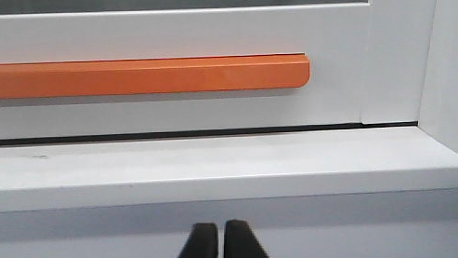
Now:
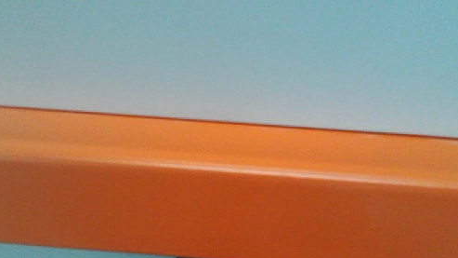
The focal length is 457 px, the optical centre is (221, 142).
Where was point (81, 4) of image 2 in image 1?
[119, 13]
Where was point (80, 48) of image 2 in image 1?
[118, 27]
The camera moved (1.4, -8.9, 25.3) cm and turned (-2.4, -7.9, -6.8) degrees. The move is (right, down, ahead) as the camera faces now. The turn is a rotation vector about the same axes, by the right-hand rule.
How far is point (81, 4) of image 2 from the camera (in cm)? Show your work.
In image 1: (119, 13)
Lens distortion: small
With the camera's turn undone = (119, 13) rotated by (2.4, 7.9, 6.8) degrees = (199, -13)
Parallax in x = 199 − 81 = 118 px
Pixels from centre = 199 − 221 = -22 px
Depth = (focal length × move right − pixels from centre × move ahead) ÷ parallax = (457 × 1.4 − (-22) × 25.3) ÷ 118 = (639.8 − (-556.6)) ÷ 118 = 1196.4 ÷ 118 = 10.1 cm
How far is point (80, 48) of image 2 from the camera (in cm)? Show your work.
In image 1: (118, 27)
Lens distortion: small
With the camera's turn undone = (118, 27) rotated by (2.4, 7.9, 6.8) degrees = (197, 1)
Parallax in x = 197 − 80 = 117 px
Pixels from centre = 197 − 221 = -24 px
Depth = (focal length × move right − pixels from centre × move ahead) ÷ parallax = (457 × 1.4 − (-24) × 25.3) ÷ 117 = (639.8 − (-607.2)) ÷ 117 = 1247 ÷ 117 = 10.7 cm
